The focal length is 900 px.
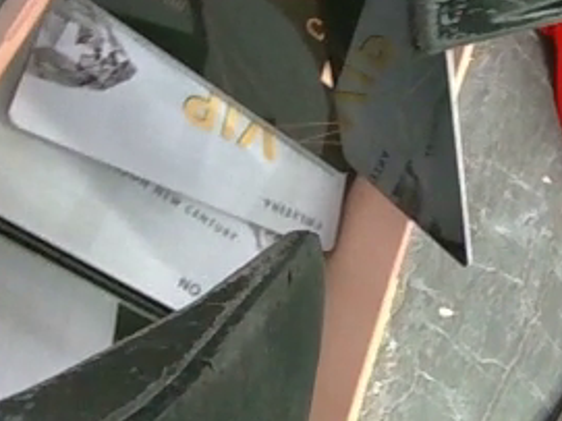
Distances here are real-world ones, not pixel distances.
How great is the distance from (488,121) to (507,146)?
1.1 centimetres

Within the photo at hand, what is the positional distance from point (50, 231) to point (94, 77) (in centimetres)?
3.6

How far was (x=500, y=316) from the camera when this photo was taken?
0.295 metres

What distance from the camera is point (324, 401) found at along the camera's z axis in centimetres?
21.0

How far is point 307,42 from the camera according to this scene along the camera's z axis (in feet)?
0.832

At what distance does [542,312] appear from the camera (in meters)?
0.306

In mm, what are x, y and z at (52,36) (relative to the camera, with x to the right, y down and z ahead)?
(-48, -39, 212)

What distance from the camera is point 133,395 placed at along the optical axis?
88 millimetres

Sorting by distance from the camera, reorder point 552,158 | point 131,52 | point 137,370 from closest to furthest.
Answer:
point 137,370 < point 131,52 < point 552,158

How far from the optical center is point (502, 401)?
289mm

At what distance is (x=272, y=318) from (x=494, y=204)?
7.87 inches

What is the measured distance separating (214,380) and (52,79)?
0.130m

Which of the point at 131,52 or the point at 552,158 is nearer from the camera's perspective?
the point at 131,52

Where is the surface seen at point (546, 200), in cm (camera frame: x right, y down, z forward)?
(9.7, -0.3, 31.9)

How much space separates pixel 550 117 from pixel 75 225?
0.190m

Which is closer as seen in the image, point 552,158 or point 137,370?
point 137,370

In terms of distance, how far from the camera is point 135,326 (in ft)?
0.722

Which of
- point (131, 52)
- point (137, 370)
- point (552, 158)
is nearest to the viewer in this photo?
point (137, 370)

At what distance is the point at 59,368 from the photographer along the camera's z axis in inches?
7.71

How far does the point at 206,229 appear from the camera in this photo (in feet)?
0.740

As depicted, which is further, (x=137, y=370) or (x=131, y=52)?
(x=131, y=52)

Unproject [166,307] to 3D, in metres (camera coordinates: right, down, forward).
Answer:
(-0.025, 0.022, 0.223)
